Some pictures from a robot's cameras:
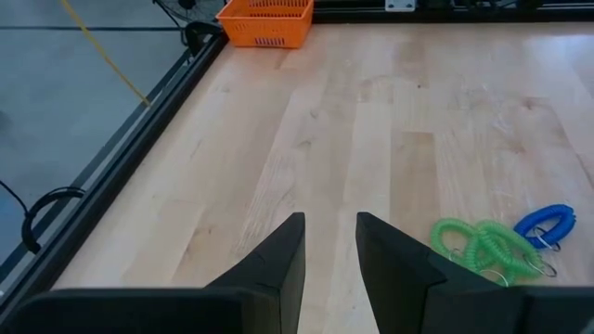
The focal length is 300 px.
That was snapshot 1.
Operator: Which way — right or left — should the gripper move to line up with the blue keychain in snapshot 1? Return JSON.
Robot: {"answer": "right"}
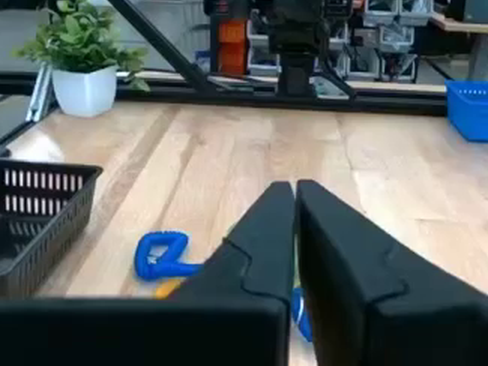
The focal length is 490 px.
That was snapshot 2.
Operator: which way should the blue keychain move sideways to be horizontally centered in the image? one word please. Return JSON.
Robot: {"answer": "right"}
